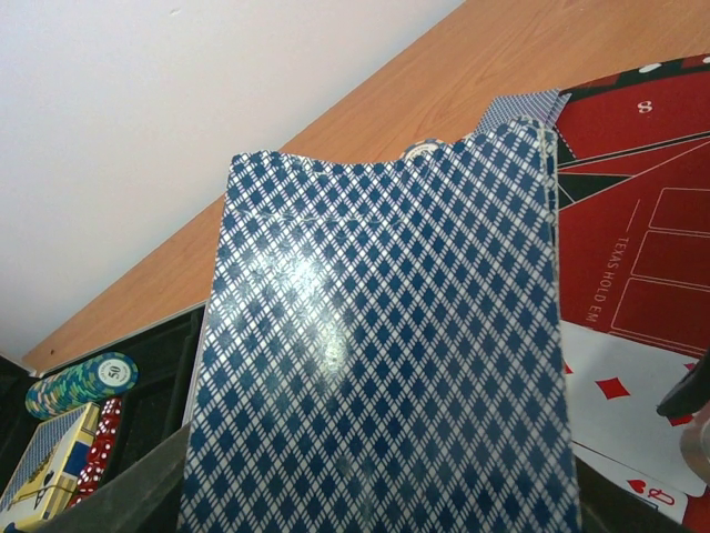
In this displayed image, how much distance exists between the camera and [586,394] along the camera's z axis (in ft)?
0.704

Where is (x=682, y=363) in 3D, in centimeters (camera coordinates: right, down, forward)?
(15.8, 4.6, 20.5)

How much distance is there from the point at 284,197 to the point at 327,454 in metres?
0.046

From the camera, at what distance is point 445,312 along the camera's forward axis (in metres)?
0.069

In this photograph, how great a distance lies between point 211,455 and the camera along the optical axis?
6.4 cm

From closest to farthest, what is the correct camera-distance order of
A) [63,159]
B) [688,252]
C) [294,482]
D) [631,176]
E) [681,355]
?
1. [294,482]
2. [681,355]
3. [688,252]
4. [631,176]
5. [63,159]

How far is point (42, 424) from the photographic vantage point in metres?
0.372

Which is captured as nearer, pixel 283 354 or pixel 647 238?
pixel 283 354

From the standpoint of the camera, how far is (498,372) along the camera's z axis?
65 millimetres

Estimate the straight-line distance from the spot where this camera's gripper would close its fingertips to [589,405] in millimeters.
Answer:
166

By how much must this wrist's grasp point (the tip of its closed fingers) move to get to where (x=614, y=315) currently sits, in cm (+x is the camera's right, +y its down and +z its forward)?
(14.2, -0.9, 14.0)

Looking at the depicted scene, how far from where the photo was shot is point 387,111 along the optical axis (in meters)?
0.519

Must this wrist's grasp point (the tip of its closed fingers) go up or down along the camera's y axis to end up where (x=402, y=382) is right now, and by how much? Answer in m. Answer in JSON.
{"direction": "up", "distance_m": 0.017}

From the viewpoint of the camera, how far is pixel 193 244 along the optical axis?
1.714 feet

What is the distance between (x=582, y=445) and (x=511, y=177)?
180 mm

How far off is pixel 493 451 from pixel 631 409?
0.604ft

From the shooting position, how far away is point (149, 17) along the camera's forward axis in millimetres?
467

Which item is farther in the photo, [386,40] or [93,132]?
[386,40]

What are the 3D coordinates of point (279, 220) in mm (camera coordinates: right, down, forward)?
(-13, -9, 80)

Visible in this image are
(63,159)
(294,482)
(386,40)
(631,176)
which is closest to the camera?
(294,482)

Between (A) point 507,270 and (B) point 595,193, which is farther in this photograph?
(B) point 595,193

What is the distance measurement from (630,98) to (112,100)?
0.513 metres

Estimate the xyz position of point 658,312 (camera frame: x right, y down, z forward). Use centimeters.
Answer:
(16.1, 2.3, 22.6)

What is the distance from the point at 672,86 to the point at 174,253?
20.48 inches

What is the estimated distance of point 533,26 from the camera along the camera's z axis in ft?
1.621

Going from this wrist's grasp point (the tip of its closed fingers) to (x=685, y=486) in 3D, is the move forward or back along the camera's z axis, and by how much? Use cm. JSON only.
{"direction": "forward", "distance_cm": 8.1}

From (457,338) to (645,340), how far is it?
204mm
